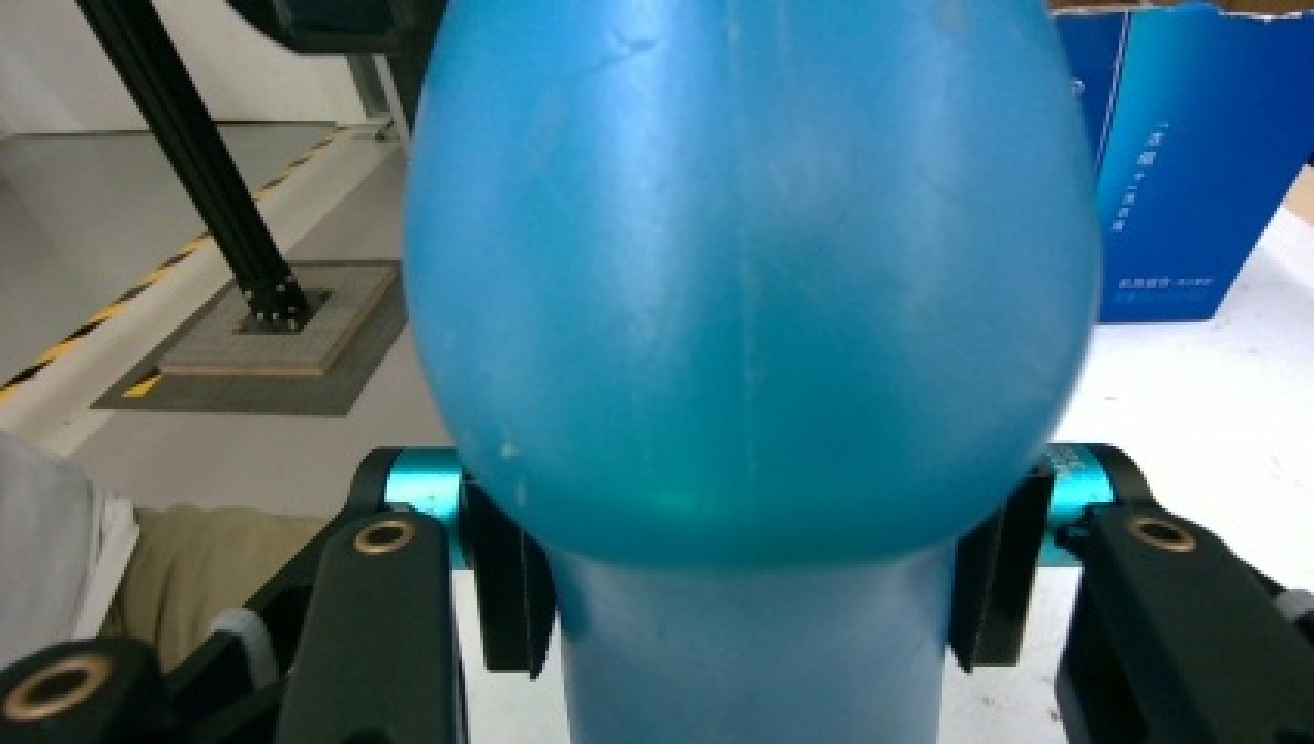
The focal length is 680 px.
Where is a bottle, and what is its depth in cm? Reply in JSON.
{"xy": [742, 311], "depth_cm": 4.7}
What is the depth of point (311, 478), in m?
1.245
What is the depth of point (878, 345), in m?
0.048
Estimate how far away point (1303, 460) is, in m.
0.292
